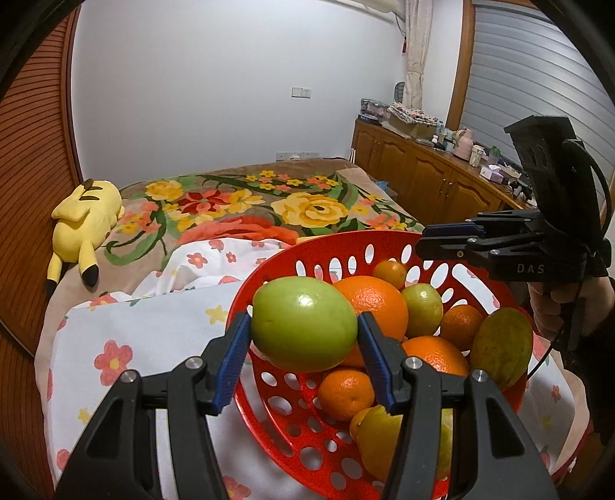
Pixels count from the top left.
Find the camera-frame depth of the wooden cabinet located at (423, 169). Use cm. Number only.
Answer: 143.9
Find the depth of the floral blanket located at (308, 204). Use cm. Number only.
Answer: 100.8
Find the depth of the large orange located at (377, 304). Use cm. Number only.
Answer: 17.0
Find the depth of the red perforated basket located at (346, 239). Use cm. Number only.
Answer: 22.8
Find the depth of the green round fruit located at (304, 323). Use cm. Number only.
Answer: 10.2
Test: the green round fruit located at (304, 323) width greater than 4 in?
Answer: No
